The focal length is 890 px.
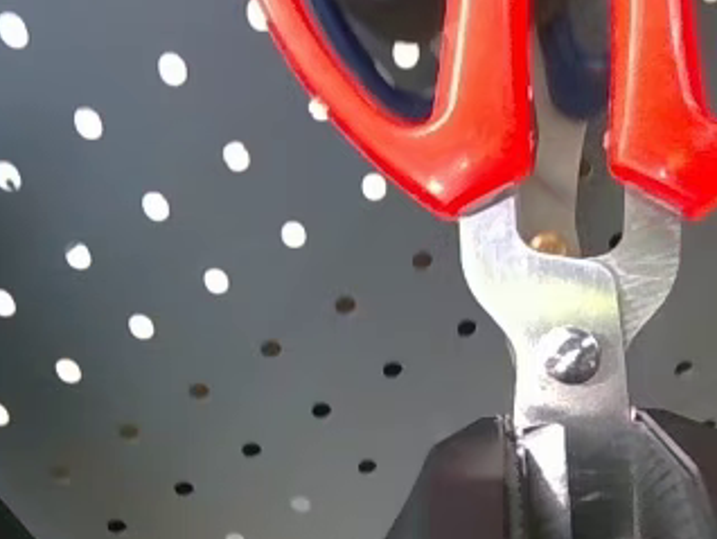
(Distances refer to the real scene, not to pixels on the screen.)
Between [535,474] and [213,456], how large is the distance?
0.184 meters

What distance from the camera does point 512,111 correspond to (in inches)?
3.68

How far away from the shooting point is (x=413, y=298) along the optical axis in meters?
0.240

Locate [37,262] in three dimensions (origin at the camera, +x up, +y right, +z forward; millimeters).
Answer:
(1, -78, 233)

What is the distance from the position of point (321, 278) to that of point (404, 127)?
5.49 inches

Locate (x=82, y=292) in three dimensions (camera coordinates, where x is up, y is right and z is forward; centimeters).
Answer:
(-0.6, -6.8, 23.7)

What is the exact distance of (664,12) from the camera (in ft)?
0.302

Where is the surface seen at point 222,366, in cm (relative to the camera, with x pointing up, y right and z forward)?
(-2.7, -3.6, 24.8)

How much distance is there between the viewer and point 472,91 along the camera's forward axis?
94 millimetres

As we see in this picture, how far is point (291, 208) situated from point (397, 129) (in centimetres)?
13.0

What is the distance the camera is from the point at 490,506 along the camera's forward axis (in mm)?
76

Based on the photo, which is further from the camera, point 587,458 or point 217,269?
point 217,269

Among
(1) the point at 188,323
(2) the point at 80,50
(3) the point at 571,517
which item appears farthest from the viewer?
(1) the point at 188,323

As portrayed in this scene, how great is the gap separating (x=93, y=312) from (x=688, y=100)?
18.1cm

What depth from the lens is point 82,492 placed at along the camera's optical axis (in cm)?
26.9

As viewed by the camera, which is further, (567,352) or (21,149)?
(21,149)

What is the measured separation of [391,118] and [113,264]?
0.150 metres

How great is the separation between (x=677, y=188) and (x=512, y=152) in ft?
0.060

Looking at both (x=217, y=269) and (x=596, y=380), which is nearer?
(x=596, y=380)

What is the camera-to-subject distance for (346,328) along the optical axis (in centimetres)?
24.3

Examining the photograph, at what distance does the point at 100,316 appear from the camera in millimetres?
240

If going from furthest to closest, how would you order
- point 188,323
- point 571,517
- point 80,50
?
point 188,323 → point 80,50 → point 571,517

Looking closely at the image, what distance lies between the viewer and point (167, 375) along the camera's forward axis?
24.9 cm
